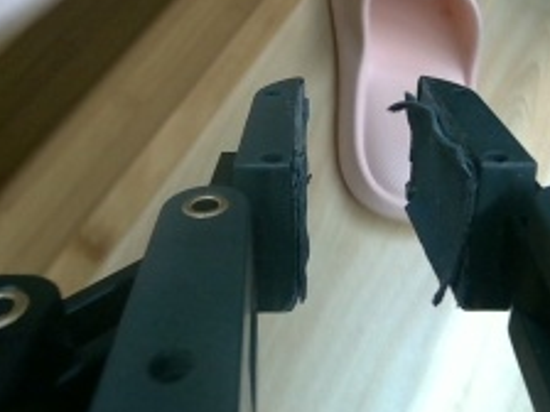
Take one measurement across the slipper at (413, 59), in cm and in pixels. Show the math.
Physical size: about 9.4 cm
Opposite edges: (338, 64), (476, 56)
Apparent size = sqrt((476 - 338)^2 + (64 - 56)^2) = 138 px
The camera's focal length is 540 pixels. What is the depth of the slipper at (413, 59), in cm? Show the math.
Depth = focal length * physical size / apparent size = 540 * 9.4 / 138 = 36.8 cm
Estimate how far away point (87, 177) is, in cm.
32.0
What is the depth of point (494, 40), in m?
0.424
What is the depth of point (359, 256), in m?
0.326
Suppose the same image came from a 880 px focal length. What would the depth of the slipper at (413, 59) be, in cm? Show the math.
Depth = focal length * physical size / apparent size = 880 * 9.4 / 138 = 59.9 cm
